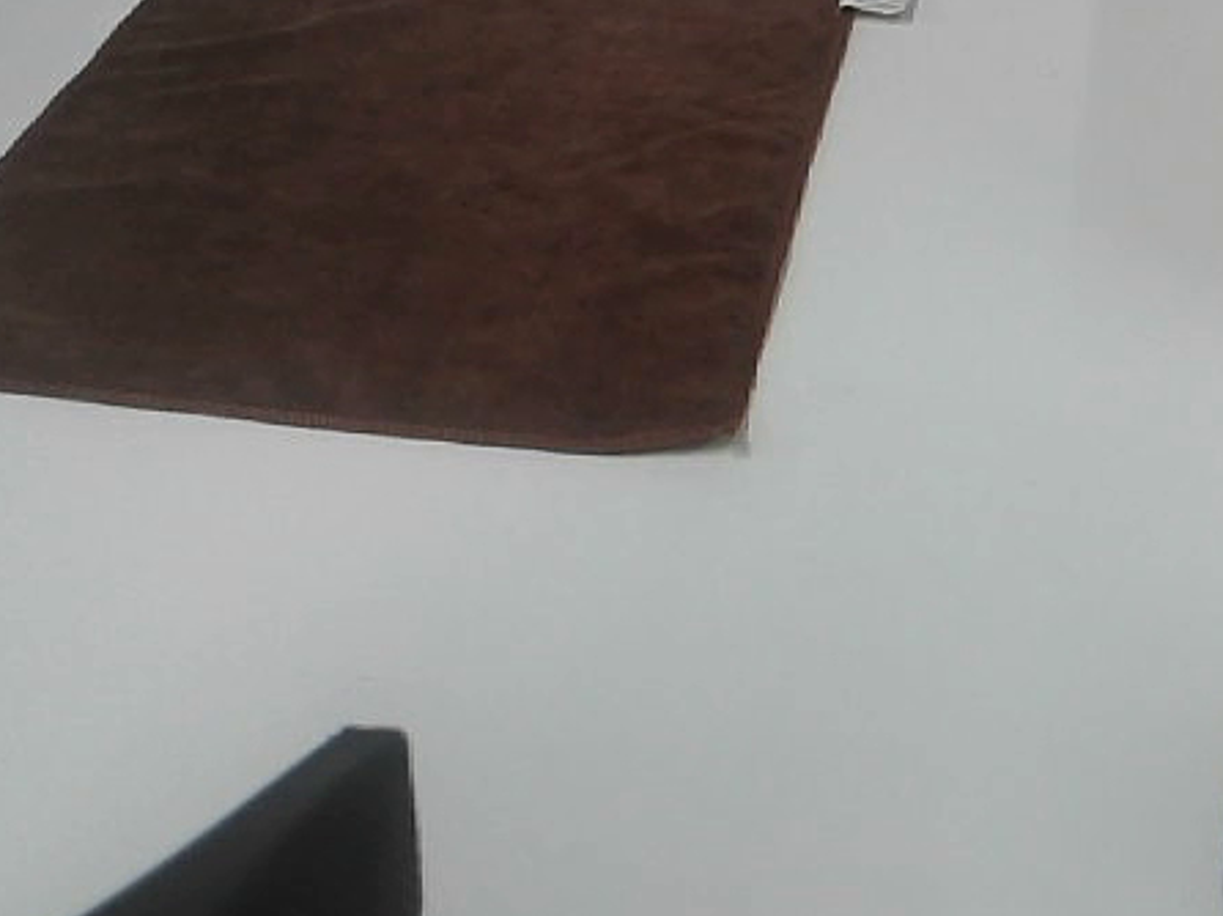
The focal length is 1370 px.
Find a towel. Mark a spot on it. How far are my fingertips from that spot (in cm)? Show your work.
Where the fingertips would meet: at (820, 822), depth: about 12.0 cm
Towel: at (407, 143), depth: about 53.9 cm
Ahead = object depth - fingertip depth = 53.9 - 12.0 = 41.9 cm
Right of the fingertips: about -16.1 cm
Down from the fingertips: about -15.7 cm
Total distance = sqrt(ahead^2 + right^2 + down^2) = sqrt(41.9^2 + (-16.1)^2 + (-15.7)^2) = 47.6 cm
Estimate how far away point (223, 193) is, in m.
0.53
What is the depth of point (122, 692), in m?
0.40
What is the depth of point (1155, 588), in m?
0.41
